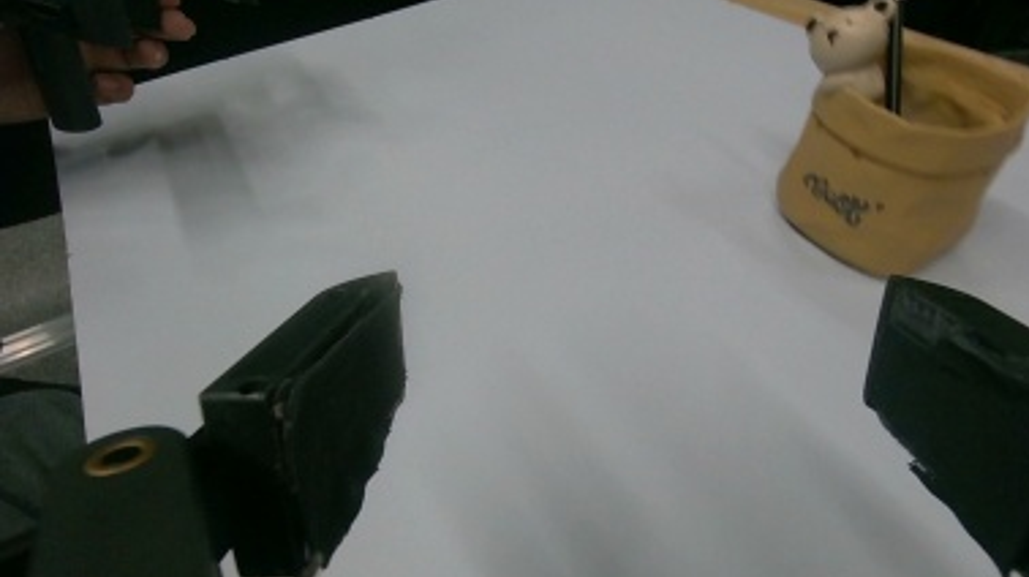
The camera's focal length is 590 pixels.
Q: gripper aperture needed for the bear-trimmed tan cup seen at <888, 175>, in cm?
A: Probably around 7.3 cm.
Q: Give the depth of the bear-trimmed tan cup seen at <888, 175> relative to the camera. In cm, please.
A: Close to 23.1 cm.
